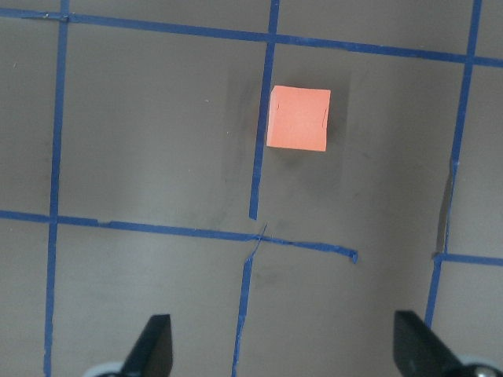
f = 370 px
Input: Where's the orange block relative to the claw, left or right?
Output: Right.
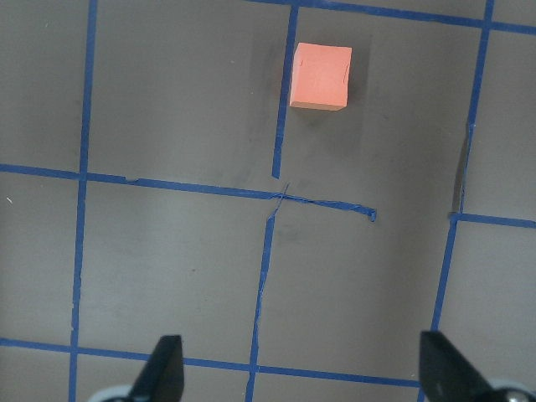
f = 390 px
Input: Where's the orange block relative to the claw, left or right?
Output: Right.
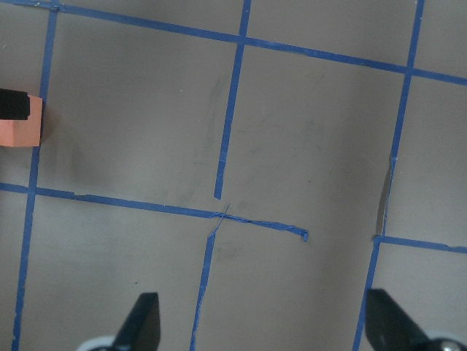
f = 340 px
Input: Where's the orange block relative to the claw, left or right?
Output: Left.
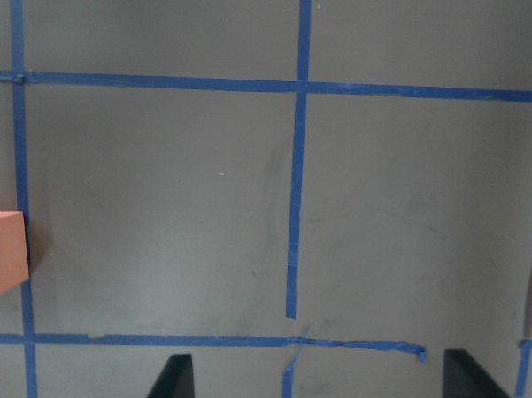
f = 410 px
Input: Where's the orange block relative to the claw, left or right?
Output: Left.
